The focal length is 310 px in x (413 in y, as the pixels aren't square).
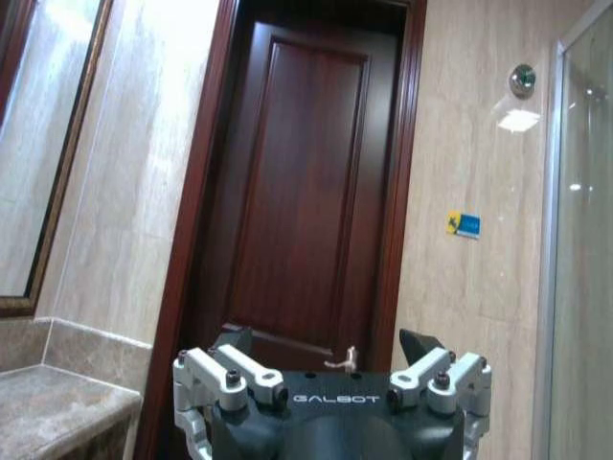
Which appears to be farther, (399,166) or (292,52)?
(292,52)

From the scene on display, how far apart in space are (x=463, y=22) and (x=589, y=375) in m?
0.915

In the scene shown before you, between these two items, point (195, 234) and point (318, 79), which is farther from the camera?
point (318, 79)

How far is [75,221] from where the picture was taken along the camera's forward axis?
104.8 centimetres

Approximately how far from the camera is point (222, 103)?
3.672 feet

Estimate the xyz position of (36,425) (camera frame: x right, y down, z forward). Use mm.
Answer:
(-580, 308, 666)

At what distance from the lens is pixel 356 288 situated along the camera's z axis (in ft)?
3.525

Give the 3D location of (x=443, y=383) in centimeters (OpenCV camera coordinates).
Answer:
(5.2, 4.3, 11.9)

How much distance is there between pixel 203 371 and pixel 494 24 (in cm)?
134.5

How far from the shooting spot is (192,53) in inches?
44.68

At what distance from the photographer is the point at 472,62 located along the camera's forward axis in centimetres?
108.3

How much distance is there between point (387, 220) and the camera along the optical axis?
1021mm

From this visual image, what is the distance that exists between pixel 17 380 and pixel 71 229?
37.2 centimetres

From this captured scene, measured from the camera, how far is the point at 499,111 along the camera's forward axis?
1053 mm

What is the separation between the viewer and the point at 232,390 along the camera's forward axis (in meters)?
0.118

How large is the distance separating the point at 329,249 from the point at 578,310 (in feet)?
2.416

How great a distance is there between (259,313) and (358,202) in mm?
458

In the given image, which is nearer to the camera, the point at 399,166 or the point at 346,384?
the point at 346,384

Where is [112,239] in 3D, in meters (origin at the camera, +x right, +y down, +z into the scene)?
(-0.653, 0.015, 1.037)

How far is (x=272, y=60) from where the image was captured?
3.977 feet

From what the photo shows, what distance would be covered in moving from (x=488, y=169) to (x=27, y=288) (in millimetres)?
1446
